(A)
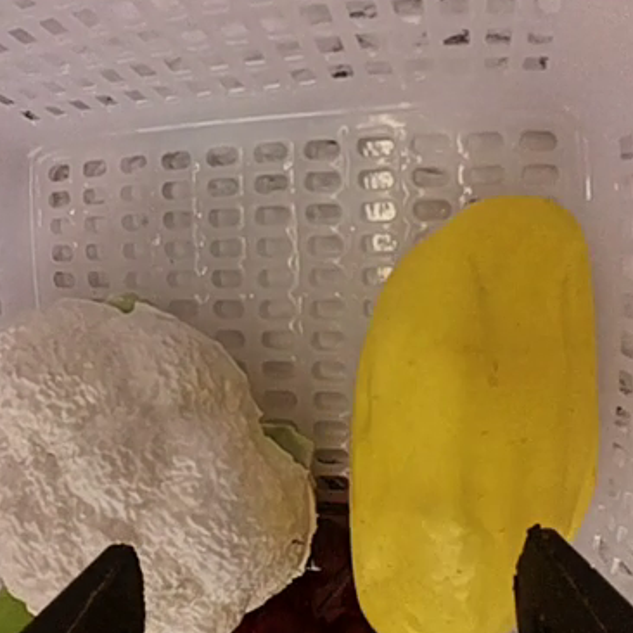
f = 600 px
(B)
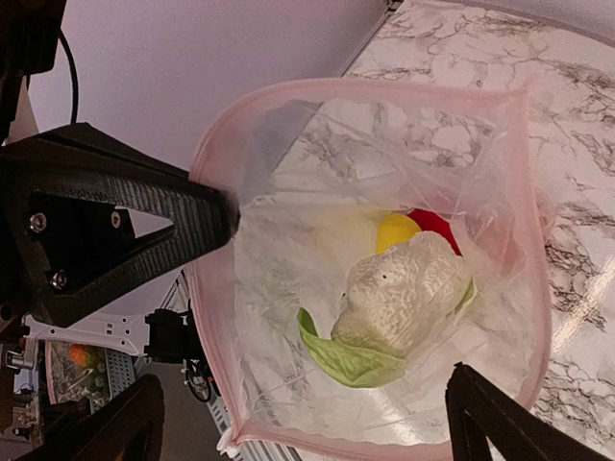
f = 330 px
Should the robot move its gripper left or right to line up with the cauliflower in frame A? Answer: Left.
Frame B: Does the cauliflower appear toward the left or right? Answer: Right.
